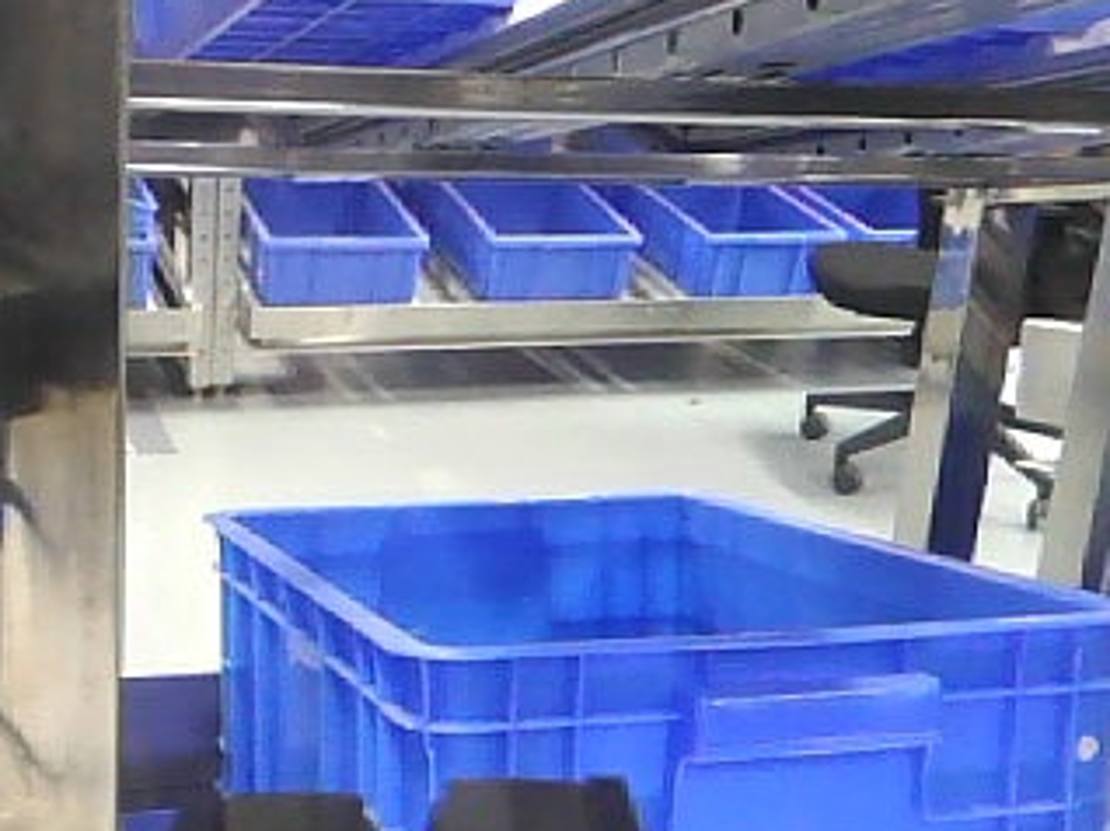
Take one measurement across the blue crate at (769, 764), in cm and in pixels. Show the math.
True size ≈ 45.3 cm
Edge pixels: (221, 727), (1109, 787)
Size in pixels = sqrt((1109 - 221)^2 + (787 - 727)^2) = 890 px
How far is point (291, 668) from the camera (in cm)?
82.9
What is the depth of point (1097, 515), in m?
1.14
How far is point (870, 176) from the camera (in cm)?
86.2
